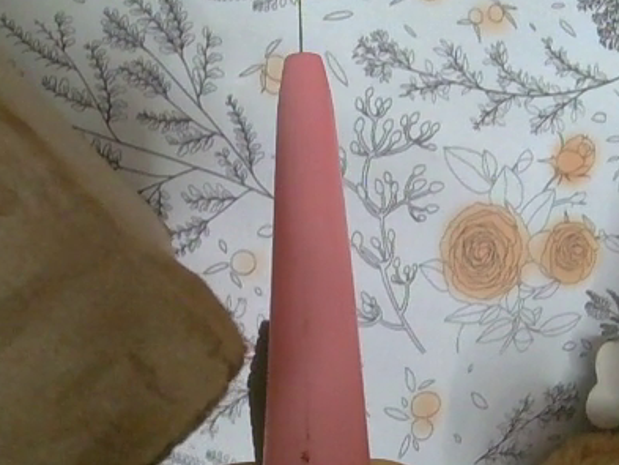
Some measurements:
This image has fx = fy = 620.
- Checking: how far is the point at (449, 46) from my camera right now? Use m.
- 0.238 m.
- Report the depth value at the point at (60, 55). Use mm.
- 201 mm.
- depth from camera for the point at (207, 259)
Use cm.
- 21.8 cm.
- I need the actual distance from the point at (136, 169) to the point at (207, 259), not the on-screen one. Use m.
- 0.039 m.
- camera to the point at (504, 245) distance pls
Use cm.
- 25.0 cm.
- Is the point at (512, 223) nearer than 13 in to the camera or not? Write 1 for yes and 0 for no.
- 1
